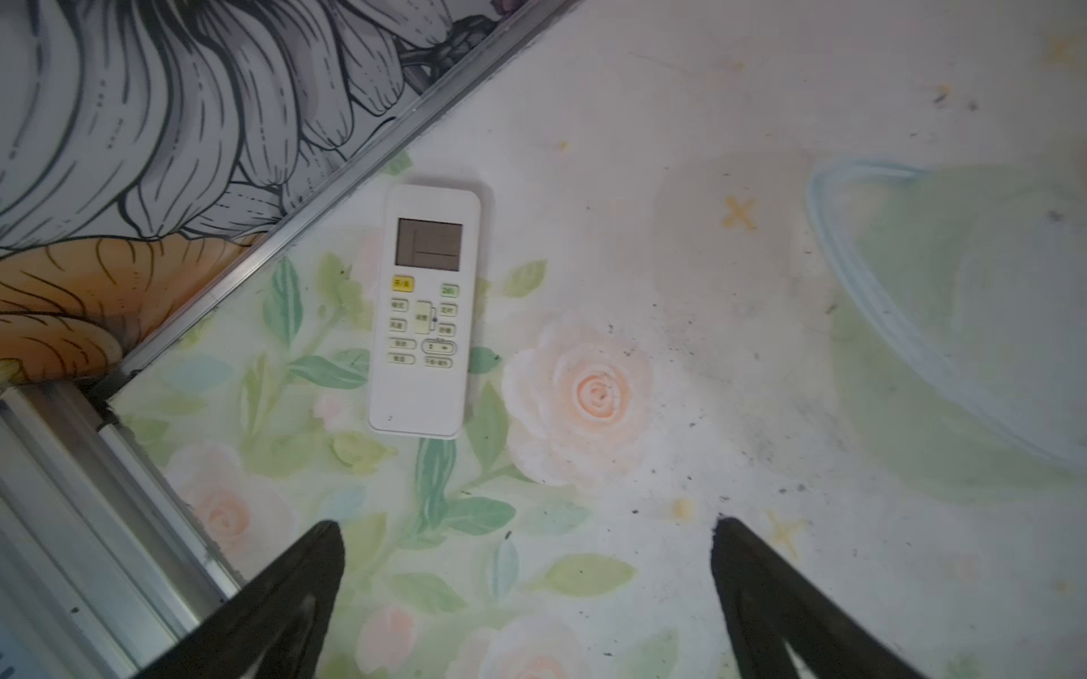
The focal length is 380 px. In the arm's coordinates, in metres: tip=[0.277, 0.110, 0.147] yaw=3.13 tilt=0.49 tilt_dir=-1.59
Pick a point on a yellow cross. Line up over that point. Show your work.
Yellow cross: at (737, 208)
Spot straight below the gripper: (525, 422)
Gap right in the picture ≈ 0.129 m
Gap up in the picture ≈ 0.119 m
Picture right, in the arm's axes = (cos(yaw), sin(yaw)) = (cos(3.13), sin(3.13)) = (-1.000, 0.012)
Picture up, in the arm's axes = (-sin(yaw), cos(yaw)) = (-0.012, -1.000)
Move = gap right · picture right + gap up · picture up = 0.129 · (-1.000, 0.012) + 0.119 · (-0.012, -1.000) = (-0.130, -0.117) m
New position = tip + move = (0.277, 0.110) + (-0.130, -0.117) = (0.147, -0.007) m
Length of the move = √((-0.130)² + (-0.117)²) = 0.175 m
Lined up already (within 0.02 m)? 0.175 ≥ 0.02, so no
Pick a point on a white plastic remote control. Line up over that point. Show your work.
White plastic remote control: at (432, 218)
Spot straight below the gripper: (525, 422)
Gap right in the picture ≈ -0.051 m
Gap up in the picture ≈ 0.110 m
Picture right, in the arm's axes = (cos(yaw), sin(yaw)) = (cos(3.13), sin(3.13)) = (-1.000, 0.012)
Picture up, in the arm's axes = (-sin(yaw), cos(yaw)) = (-0.012, -1.000)
Move = gap right · picture right + gap up · picture up = -0.051 · (-1.000, 0.012) + 0.110 · (-0.012, -1.000) = (0.050, -0.111) m
New position = tip + move = (0.277, 0.110) + (0.050, -0.111) = (0.327, -0.001) m
Length of the move = √(0.050² + (-0.111)²) = 0.122 m
Lined up already (within 0.02 m)? 0.122 ≥ 0.02, so no
